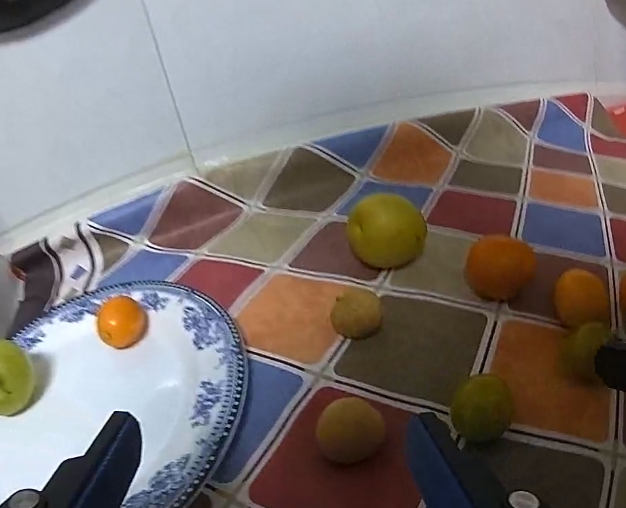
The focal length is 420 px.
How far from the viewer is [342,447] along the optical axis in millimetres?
154

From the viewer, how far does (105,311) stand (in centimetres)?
23.8

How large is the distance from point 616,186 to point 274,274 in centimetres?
34.5

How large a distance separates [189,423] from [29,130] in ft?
1.011

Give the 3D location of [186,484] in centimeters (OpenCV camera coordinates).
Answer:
(-5.2, 9.5, 14.9)

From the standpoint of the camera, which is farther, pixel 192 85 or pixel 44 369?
pixel 192 85

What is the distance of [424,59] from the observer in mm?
407

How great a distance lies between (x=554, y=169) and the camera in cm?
37.4

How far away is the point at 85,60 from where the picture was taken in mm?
301

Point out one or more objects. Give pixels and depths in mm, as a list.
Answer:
- small orange [122, 322]: 236 mm
- blue-patterned plate [208, 389]: 197 mm
- small yellowish fruit [350, 429]: 156 mm

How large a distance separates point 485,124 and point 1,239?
0.521m

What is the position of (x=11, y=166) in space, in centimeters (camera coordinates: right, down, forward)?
(-27.9, -9.3, 31.4)

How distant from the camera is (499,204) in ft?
1.075

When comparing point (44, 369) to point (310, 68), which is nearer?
point (44, 369)

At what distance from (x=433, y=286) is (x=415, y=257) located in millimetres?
26

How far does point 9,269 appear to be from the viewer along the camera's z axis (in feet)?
1.047

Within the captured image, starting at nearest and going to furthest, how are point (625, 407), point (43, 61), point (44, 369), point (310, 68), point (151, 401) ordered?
point (625, 407) < point (151, 401) < point (44, 369) < point (43, 61) < point (310, 68)

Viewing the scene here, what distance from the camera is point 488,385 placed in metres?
0.157
